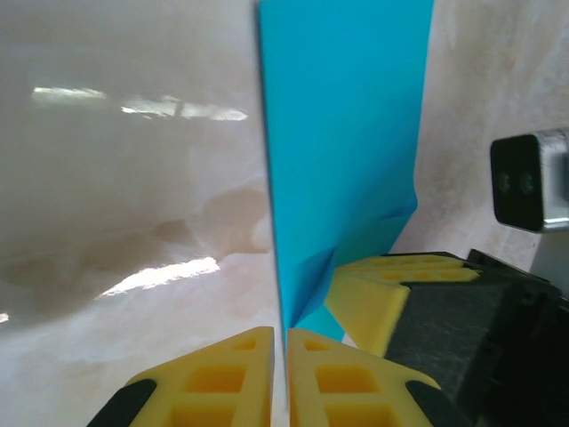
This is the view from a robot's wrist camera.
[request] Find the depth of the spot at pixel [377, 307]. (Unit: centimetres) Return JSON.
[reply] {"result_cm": 12.7}
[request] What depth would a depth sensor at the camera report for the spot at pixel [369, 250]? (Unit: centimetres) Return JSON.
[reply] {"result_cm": 17.7}
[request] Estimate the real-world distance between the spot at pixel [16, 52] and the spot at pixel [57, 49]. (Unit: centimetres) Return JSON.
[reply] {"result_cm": 0.7}
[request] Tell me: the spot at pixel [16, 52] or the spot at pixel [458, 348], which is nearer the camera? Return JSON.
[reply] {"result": "spot at pixel [16, 52]"}
